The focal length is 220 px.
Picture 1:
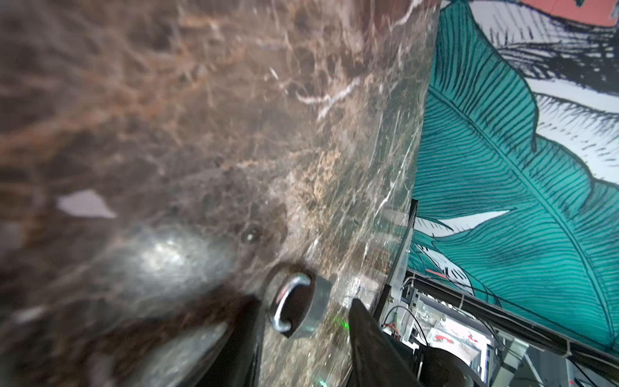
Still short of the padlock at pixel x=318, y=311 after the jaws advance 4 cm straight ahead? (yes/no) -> No.
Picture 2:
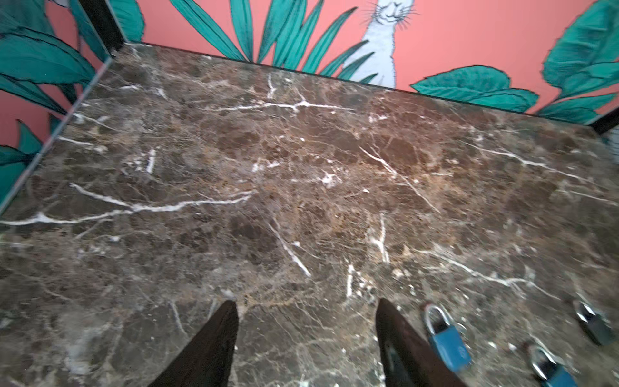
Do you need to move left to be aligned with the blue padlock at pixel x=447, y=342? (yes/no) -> No.
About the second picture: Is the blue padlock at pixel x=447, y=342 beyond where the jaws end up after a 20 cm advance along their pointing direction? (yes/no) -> No.
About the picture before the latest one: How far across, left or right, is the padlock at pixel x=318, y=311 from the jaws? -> Right: 1.0 cm.
